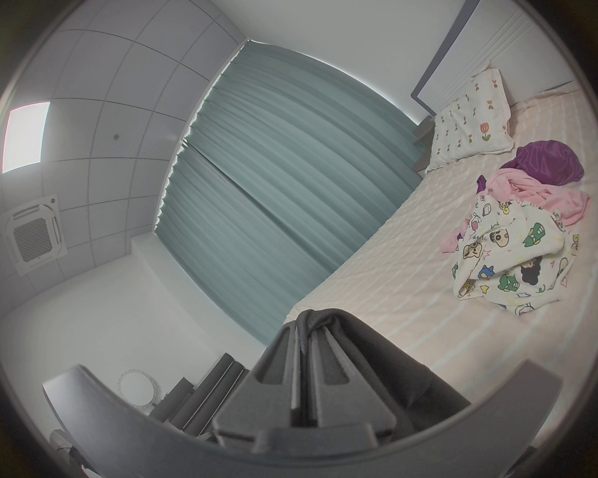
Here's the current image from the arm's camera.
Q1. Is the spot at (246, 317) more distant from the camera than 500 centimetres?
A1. no

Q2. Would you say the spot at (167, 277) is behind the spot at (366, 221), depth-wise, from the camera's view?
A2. yes

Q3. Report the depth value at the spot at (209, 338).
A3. 188 centimetres

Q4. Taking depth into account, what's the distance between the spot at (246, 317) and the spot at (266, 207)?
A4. 162 centimetres

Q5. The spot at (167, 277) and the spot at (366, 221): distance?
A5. 281 centimetres

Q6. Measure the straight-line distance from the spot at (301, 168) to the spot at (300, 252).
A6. 84 centimetres

